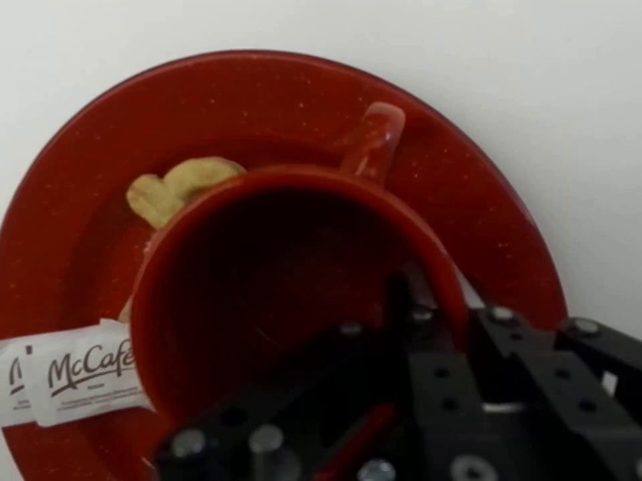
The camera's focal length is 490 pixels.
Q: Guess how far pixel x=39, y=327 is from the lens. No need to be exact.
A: It's 24 centimetres away.
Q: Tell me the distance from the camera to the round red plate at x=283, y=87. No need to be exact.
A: I'd say 20 centimetres.
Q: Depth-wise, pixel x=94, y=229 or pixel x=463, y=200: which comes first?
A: Pixel x=463, y=200 is closest.
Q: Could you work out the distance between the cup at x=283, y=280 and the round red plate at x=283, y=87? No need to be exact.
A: 8 centimetres or so.
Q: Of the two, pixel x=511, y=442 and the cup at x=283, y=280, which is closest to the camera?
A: pixel x=511, y=442
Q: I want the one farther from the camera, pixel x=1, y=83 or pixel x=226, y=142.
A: Probably pixel x=1, y=83.
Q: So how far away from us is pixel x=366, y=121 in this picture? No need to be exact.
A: Its depth is about 18 centimetres.
